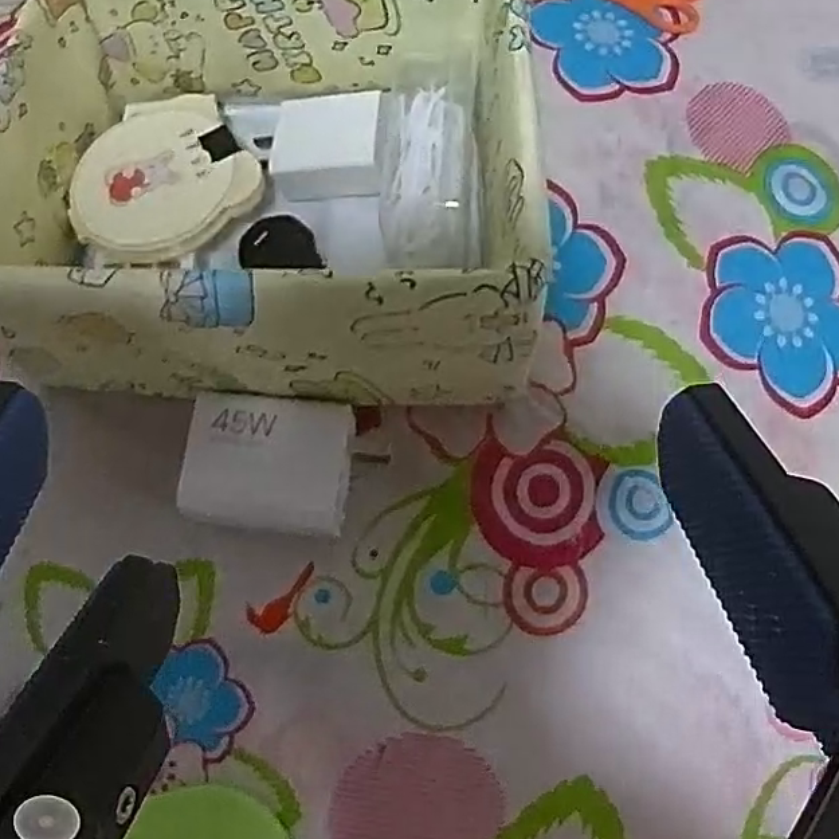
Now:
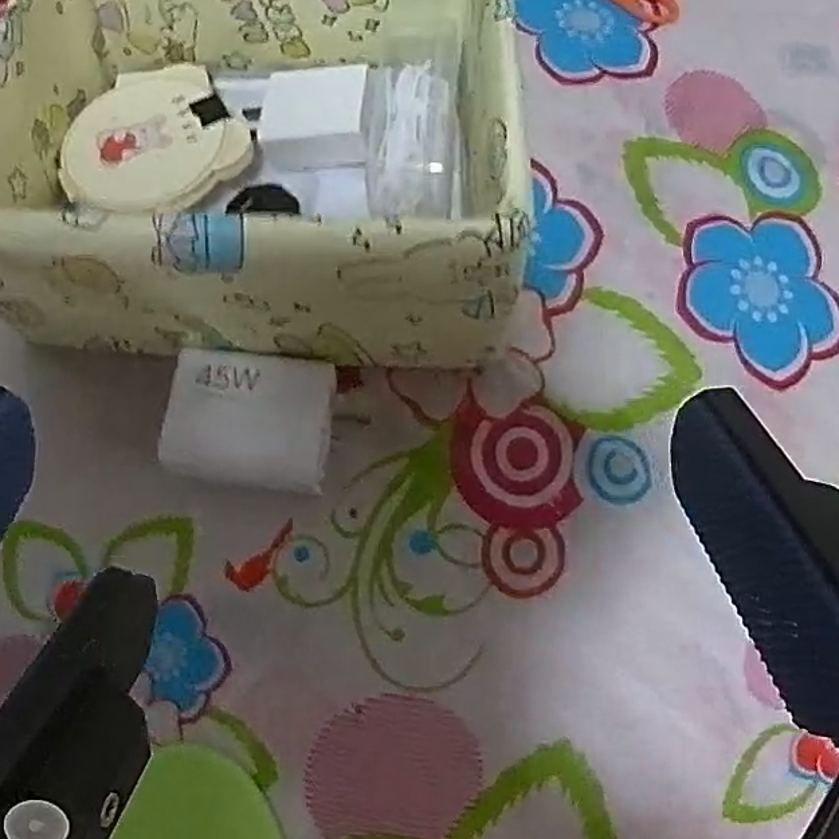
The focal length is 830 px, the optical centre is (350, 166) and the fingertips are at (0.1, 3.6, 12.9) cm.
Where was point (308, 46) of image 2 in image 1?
[318, 72]
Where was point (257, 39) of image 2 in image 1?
[266, 66]
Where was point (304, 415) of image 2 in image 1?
[322, 459]
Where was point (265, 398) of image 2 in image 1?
[282, 443]
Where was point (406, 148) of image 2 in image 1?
[420, 179]
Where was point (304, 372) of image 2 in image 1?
[321, 415]
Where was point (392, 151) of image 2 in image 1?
[407, 181]
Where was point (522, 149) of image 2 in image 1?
[540, 175]
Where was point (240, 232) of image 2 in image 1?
[250, 289]
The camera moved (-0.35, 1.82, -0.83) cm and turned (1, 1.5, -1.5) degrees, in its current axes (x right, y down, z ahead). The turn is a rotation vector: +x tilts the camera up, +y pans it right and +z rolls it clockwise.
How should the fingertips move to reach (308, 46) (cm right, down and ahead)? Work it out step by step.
In image 1: (318, 72)
Lens distortion: small
Without the rotation = (318, 72) rotated by (-1, -1.5, 1.5) degrees = (299, 85)
Shift in y = 85 - 46 = 39 px
Pixels from centre = 85 - 166 = -81 px
Depth = (focal length · move down - pixels from centre · move ahead) / shift = (830 · 1.82 - (-81) · (-0.83)) / 39 = (1510.6 - 67.23) / 39 = 1443.37 / 39 = 37.0 cm
Right of the camera = (x - centre x) · depth / focal length = (308 - 350) · 37.0 / 830 = -1.9 cm
Down from the camera = (y - centre y) · depth / focal length = (46 - 166) · 37.0 / 830 = -5.3 cm
Offset = (right, down, depth) - fingertips = (-1.9, -5.3, 37.0) - (0.1, 3.6, 12.9) = (-2.0, -8.9, 24.1) cm
Between the fingers? no
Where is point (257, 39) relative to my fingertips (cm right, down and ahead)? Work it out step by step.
In image 1: (266, 66)
Lens distortion: small
Without the rotation = (266, 66) rotated by (-1, -1.5, 1.5) degrees = (247, 78)
Shift in y = 78 - 39 = 39 px
Pixels from centre = 78 - 166 = -88 px
Depth = (focal length · move down - pixels from centre · move ahead) / shift = (830 · 1.82 - (-88) · (-0.83)) / 39 = (1510.6 - 73.04) / 39 = 1437.56 / 39 = 36.9 cm
Right of the camera = (x - centre x) · depth / focal length = (257 - 350) · 36.9 / 830 = -4.1 cm
Down from the camera = (y - centre y) · depth / focal length = (39 - 166) · 36.9 / 830 = -5.6 cm
Offset = (right, down, depth) - fingertips = (-4.1, -5.6, 36.9) - (0.1, 3.6, 12.9) = (-4.2, -9.2, 24.0) cm
Between the fingers? no
